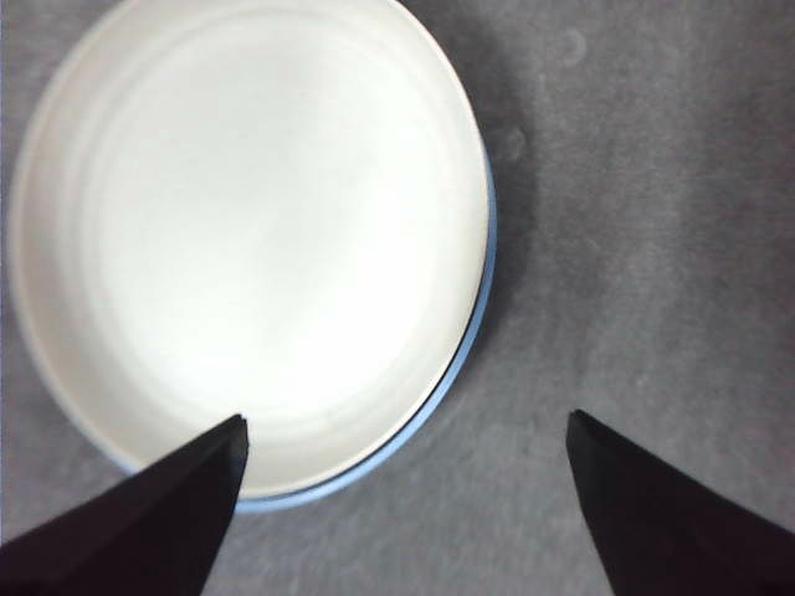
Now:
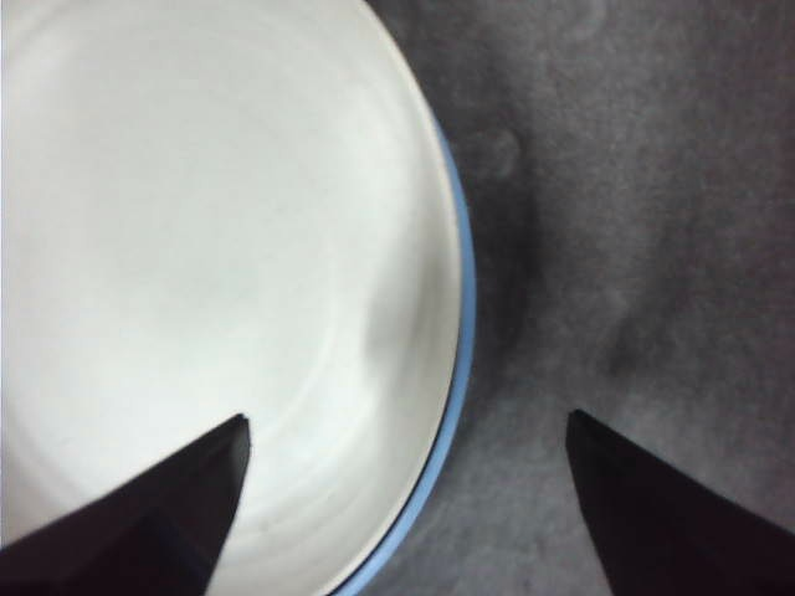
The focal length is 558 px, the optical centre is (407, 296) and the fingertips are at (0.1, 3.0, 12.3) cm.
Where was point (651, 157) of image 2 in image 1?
[616, 146]
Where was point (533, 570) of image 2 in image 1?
[530, 440]
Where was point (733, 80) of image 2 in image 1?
[672, 95]
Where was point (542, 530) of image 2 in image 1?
[537, 411]
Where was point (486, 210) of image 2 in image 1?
[500, 184]
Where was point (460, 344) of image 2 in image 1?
[482, 281]
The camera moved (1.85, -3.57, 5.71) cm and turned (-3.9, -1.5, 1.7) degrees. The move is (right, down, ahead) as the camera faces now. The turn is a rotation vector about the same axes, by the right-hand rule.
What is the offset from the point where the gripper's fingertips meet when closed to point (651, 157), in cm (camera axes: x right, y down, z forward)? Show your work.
In image 1: (616, 146)
Lens distortion: small
With the camera's turn undone = (616, 146) rotated by (3.9, 1.5, -1.7) degrees = (632, 96)
Disparity in y = 96 - 157 = -61 px
Pixels from centre = 96 - 296 = -200 px
Depth = (focal length × move down - pixels from centre × move ahead) / disparity = (558 × (-3.57) - (-200) × 5.71) / (-61) = (-1992.06 - (-1142)) / (-61) = -850.06 / (-61) = 13.9 cm
Right of the camera = (x - centre x) × depth / focal length = (651 - 407) × 13.9 / 558 = 6.1 cm
Down from the camera = (y - centre y) × depth / focal length = (157 - 296) × 13.9 / 558 = -3.5 cm
From the fingertips = (right, down, depth) - fingertips = (6.1, -3.5, 13.9) - (0.1, 3.0, 12.3) = (6.0, -6.5, 1.6) cm
Is that point where the fingertips would close? no
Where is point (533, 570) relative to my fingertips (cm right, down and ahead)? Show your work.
In image 1: (530, 440)
Lens distortion: small
With the camera's turn undone = (530, 440) rotated by (3.9, 1.5, -1.7) degrees = (547, 397)
Disparity in y = 397 - 570 = -173 px
Pixels from centre = 397 - 296 = 101 px
Depth = (focal length × move down - pixels from centre × move ahead) / disparity = (558 × (-3.57) - 101 × 5.71) / (-173) = (-1992.06 - 576.71) / (-173) = -2568.77 / (-173) = 14.8 cm
Right of the camera = (x - centre x) × depth / focal length = (533 - 407) × 14.8 / 558 = 3.3 cm
Down from the camera = (y - centre y) × depth / focal length = (570 - 296) × 14.8 / 558 = 7.3 cm
From the fingertips = (right, down, depth) - fingertips = (3.3, 7.3, 14.8) - (0.1, 3.0, 12.3) = (3.2, 4.3, 2.5) cm
Is that point where the fingertips would close? no
